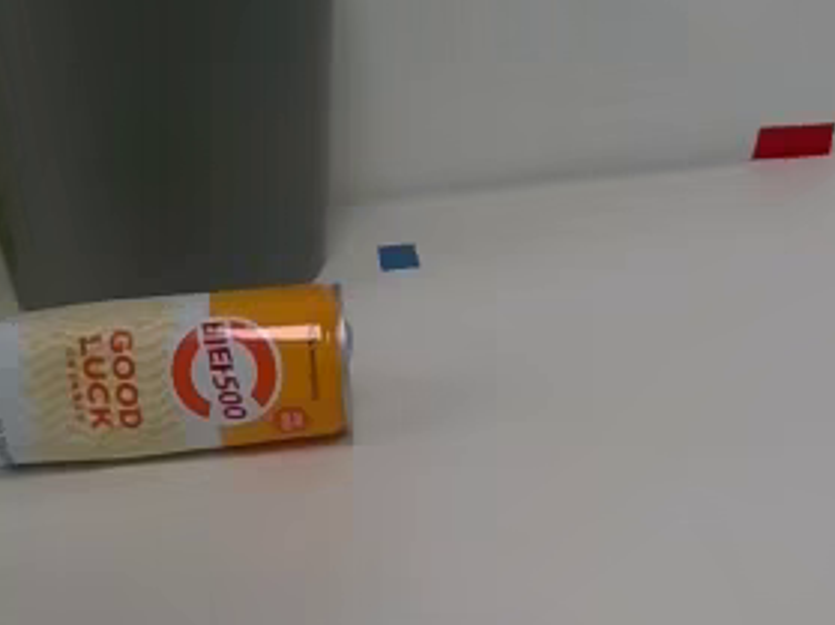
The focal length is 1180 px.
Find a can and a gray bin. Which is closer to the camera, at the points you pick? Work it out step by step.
Can: pixel (264, 363), depth ≈ 38.8 cm
Gray bin: pixel (136, 4), depth ≈ 45.7 cm
Depths: 38.8 < 45.7
Closer: can
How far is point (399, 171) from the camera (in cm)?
68.1
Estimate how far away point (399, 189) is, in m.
0.686
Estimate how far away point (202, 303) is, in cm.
39.8
